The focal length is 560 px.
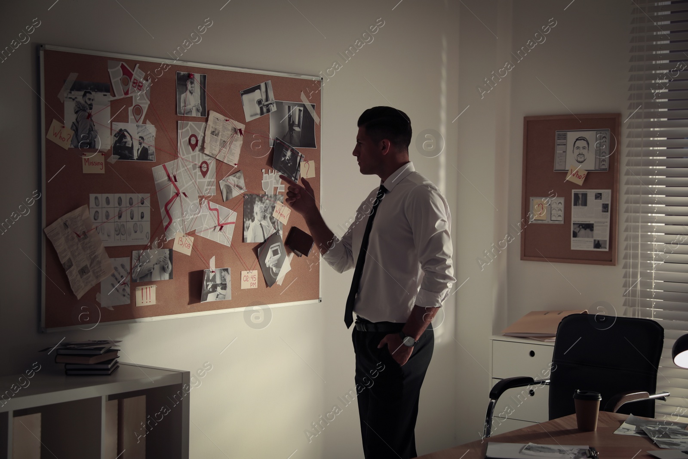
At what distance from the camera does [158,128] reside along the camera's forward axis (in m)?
2.38

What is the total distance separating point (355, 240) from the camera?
224 cm

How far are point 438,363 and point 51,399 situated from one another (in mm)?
2411

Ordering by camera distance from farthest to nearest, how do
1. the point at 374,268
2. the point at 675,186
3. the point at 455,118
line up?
the point at 455,118
the point at 675,186
the point at 374,268

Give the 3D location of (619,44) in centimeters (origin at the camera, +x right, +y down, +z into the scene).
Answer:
(162, -108, 326)

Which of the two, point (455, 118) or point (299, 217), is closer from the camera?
point (299, 217)

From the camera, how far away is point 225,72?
8.40 ft

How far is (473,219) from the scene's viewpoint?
11.9ft

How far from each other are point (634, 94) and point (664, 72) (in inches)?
7.3

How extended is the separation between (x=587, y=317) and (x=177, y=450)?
5.61 feet

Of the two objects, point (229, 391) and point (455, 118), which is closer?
point (229, 391)

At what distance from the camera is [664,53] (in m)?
3.12

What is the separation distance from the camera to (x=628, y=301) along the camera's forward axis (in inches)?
127

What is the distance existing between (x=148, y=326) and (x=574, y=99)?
2.76 metres

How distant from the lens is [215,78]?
2529 millimetres

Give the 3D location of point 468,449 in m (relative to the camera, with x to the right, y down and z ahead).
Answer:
(0.33, 0.58, 1.47)

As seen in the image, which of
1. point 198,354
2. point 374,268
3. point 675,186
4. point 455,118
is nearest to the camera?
point 374,268

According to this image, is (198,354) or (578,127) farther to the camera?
(578,127)

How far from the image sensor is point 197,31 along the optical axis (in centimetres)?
247

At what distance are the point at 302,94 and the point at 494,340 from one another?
5.81 feet

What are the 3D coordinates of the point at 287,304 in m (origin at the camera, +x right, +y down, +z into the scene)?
(-0.29, 0.38, 2.83)

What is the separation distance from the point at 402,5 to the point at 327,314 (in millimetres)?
1870

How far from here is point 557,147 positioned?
3.45 meters
